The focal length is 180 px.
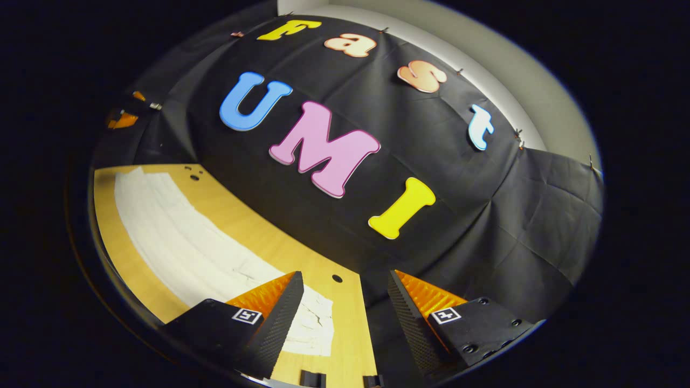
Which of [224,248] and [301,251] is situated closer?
[224,248]

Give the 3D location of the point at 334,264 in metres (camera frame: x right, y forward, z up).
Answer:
(-0.060, 0.847, -0.395)

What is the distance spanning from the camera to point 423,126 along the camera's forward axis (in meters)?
0.608

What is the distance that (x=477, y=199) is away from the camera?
0.698 m

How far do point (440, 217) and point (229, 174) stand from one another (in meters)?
1.036

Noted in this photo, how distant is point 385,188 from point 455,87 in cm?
70.9

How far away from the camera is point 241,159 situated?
658mm

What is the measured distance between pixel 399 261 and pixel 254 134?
982 millimetres

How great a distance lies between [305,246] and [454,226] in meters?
0.768

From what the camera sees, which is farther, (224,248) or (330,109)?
(330,109)

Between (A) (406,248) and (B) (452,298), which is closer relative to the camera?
(B) (452,298)

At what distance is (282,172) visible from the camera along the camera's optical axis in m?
0.680

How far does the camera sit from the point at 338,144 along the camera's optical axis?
0.639 meters

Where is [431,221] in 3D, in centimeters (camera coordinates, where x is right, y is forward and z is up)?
(40.4, 73.8, -12.6)

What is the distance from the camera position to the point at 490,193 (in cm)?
68.9

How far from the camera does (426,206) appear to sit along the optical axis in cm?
71.4

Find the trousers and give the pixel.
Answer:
[194,242]

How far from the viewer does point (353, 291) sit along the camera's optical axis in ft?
2.284
